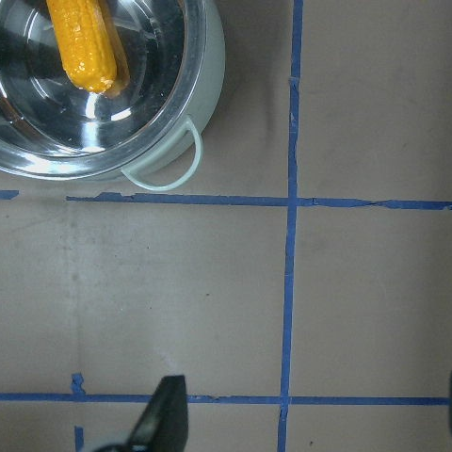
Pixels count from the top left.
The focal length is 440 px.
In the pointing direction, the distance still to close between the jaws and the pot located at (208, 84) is 0.235 metres.
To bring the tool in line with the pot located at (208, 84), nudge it left.
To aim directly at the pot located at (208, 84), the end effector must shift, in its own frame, up.
